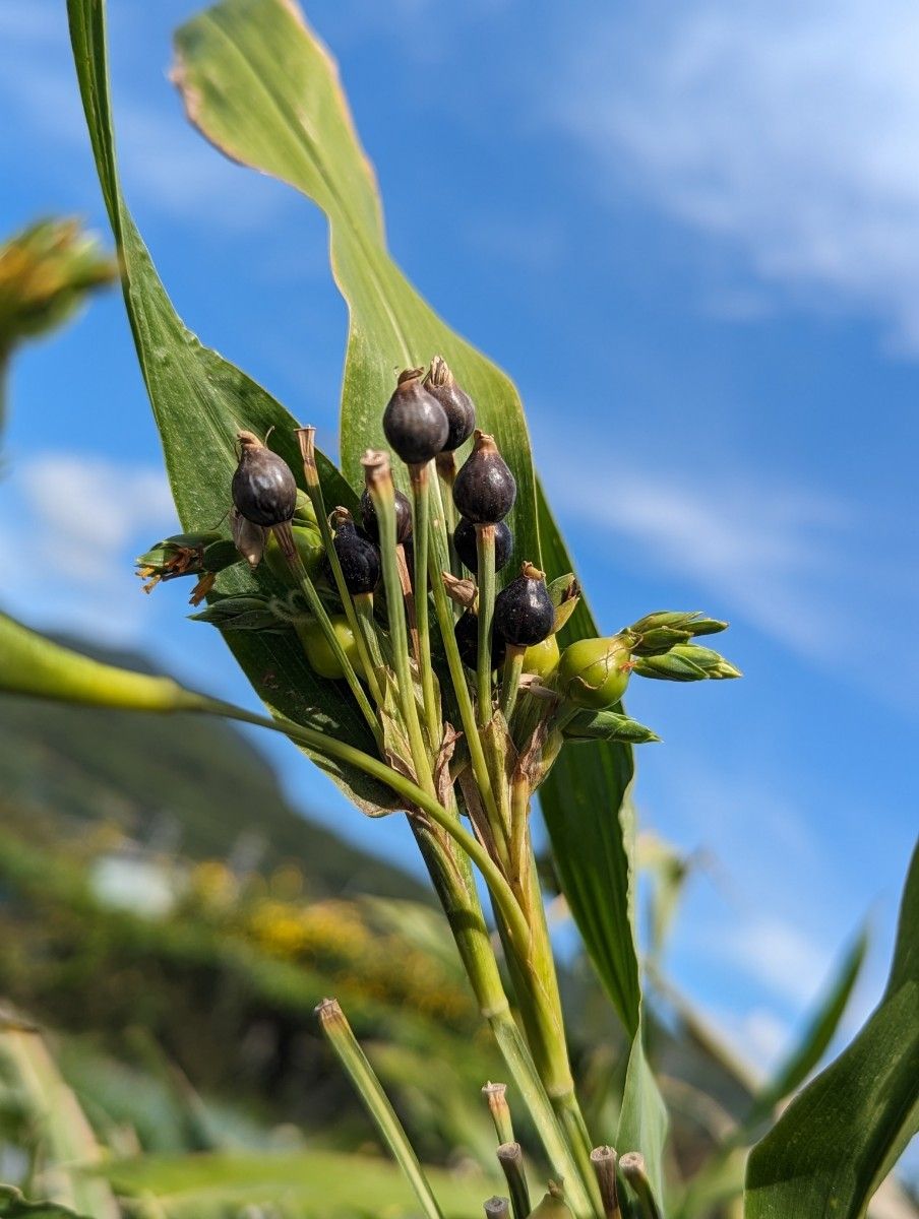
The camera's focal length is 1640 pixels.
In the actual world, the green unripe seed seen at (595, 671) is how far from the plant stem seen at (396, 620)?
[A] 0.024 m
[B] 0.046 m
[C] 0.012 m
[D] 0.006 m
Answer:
A
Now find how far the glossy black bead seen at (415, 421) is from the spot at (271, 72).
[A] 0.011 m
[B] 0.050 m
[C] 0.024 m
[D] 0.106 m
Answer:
D
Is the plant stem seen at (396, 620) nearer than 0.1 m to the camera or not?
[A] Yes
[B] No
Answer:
B
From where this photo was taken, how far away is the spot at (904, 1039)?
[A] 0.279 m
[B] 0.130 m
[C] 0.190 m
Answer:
C
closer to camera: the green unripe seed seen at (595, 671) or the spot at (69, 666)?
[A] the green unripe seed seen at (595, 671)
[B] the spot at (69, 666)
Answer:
B
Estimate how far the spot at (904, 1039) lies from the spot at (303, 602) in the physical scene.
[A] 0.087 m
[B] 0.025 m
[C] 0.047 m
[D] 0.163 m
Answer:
A
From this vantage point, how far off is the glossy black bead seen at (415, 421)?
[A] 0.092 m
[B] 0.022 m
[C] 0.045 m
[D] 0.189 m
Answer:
D
